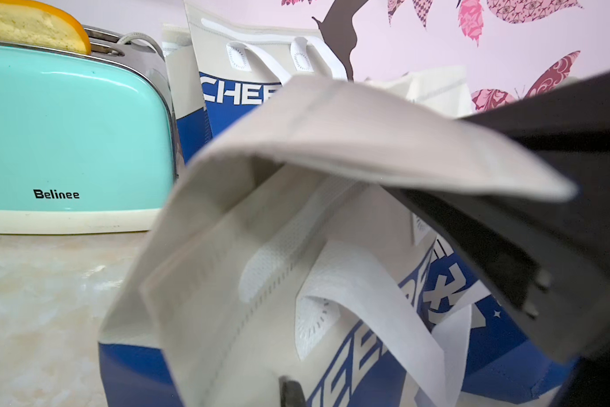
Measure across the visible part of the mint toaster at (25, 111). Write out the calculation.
Real size ≈ 18.6 cm
Edges: (25, 44), (25, 233)
Apparent size = 233 - 44 = 189 px
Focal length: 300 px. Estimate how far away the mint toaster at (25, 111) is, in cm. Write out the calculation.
Distance = focal length * real size / apparent size = 300 * 18.6 / 189 = 29.5 cm
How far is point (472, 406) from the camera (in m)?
0.302
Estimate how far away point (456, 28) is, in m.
0.479
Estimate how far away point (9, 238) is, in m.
0.345
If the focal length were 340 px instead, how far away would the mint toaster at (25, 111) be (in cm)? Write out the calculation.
Distance = focal length * real size / apparent size = 340 * 18.6 / 189 = 33.5 cm
